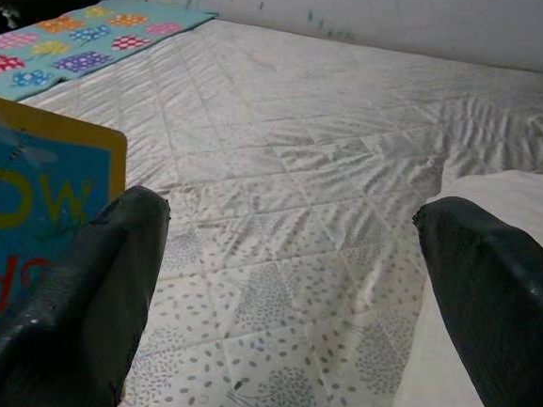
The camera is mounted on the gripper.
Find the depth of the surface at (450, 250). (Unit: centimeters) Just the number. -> 8.8
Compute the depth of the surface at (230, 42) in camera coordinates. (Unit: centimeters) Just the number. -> 121.8
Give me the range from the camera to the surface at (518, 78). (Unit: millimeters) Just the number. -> 1029
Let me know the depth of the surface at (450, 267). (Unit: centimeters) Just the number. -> 8.8
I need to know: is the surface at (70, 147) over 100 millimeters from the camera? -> yes
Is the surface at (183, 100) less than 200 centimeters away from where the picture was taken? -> yes
